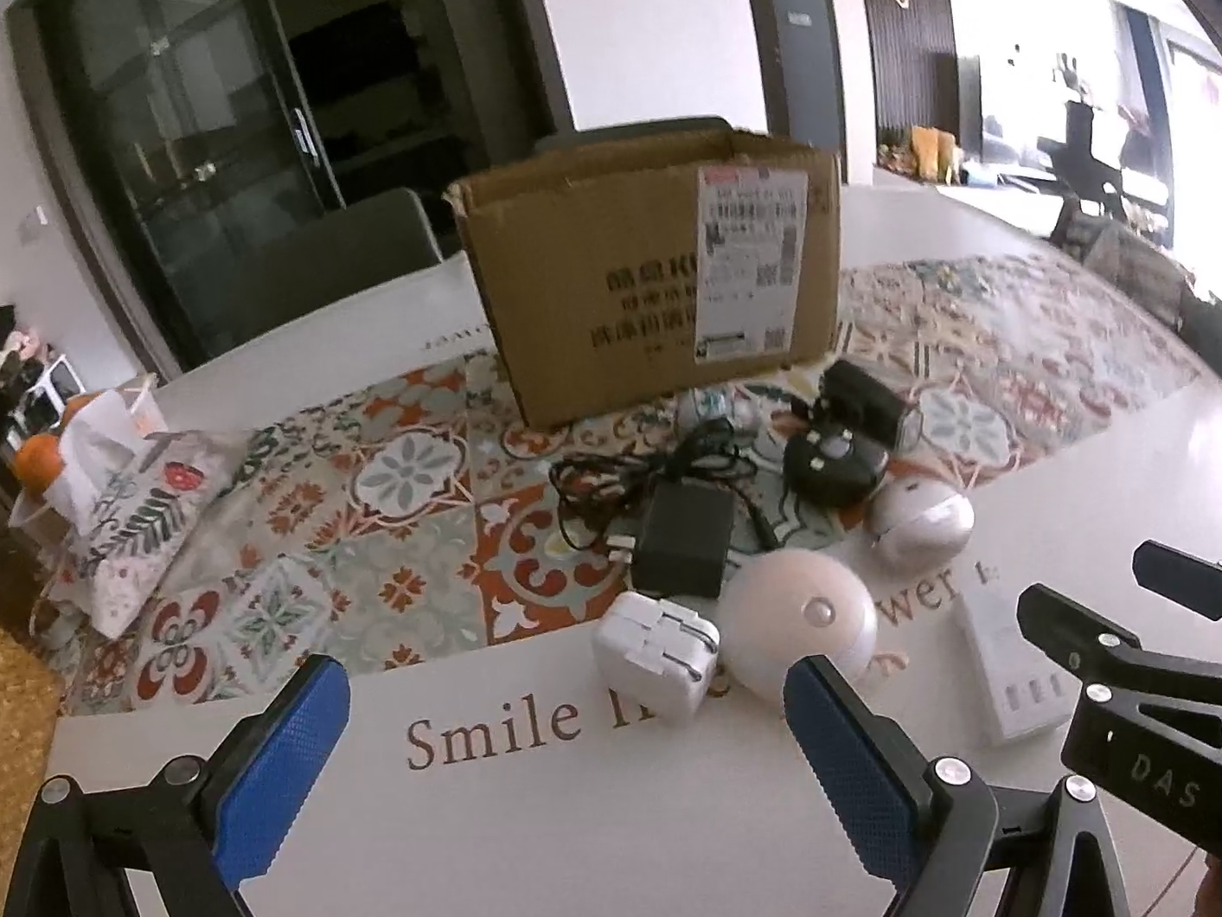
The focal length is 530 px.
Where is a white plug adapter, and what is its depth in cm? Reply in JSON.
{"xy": [656, 650], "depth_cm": 18.3}
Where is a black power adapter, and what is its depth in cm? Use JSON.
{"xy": [685, 541], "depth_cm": 23.4}
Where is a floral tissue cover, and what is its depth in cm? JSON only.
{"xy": [131, 510], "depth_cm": 31.6}
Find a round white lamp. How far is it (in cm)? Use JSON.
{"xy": [799, 620], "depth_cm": 18.9}
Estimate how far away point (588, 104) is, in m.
1.149
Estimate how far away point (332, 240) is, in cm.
66.6
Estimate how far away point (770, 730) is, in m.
0.193
